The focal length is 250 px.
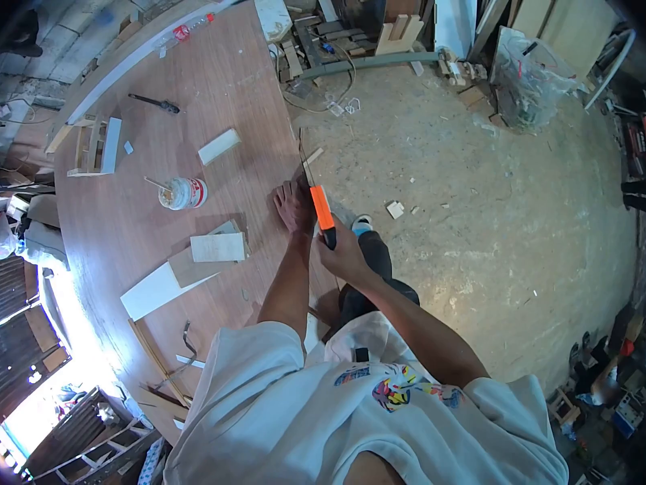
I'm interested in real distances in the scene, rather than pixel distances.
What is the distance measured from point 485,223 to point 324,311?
126.3 cm

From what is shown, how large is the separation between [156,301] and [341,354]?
0.619m

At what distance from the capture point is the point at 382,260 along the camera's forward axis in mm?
815

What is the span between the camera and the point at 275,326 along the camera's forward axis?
0.308 metres

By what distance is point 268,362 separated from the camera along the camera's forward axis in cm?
24.5

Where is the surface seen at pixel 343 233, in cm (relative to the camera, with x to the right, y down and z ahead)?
(3.5, -1.5, 42.4)

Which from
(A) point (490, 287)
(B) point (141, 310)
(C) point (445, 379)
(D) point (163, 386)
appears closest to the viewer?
(C) point (445, 379)

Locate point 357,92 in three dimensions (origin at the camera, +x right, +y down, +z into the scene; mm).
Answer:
(196, -858, 1226)

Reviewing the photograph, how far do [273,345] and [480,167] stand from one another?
1529 mm

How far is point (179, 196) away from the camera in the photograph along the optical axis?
0.500m

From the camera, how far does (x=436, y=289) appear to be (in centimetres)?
140.6

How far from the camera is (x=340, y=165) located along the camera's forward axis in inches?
51.26

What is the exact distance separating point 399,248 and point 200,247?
3.554 ft

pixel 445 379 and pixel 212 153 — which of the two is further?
pixel 212 153

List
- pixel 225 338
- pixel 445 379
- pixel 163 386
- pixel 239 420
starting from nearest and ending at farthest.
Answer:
pixel 239 420, pixel 225 338, pixel 445 379, pixel 163 386

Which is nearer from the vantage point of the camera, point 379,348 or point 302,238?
point 379,348

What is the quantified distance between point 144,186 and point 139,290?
0.353 m

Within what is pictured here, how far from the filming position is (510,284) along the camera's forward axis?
139.4 centimetres

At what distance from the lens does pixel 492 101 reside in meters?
1.141

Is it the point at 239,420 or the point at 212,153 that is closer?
the point at 239,420

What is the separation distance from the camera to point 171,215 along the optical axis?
63.7 centimetres

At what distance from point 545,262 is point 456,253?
3.054 ft

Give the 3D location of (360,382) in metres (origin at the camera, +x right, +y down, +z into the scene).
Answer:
(0.046, 0.169, 0.265)
